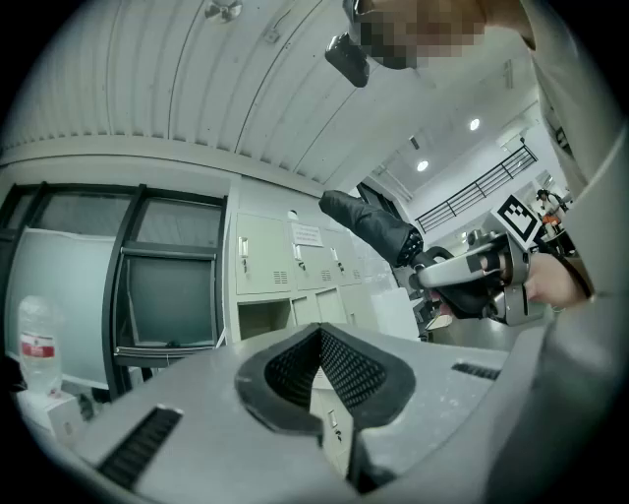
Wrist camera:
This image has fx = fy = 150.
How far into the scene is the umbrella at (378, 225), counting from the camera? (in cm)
It's 22.0 centimetres away.
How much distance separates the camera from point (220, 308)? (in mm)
I'd say 1050 millimetres.
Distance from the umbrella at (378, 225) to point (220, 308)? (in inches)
About 51.7 inches, straight-line.
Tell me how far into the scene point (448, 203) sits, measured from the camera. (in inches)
165.5 inches, roughly.
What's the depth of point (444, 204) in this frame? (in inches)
I'd estimate 171.5 inches.
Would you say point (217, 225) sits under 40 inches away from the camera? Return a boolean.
False
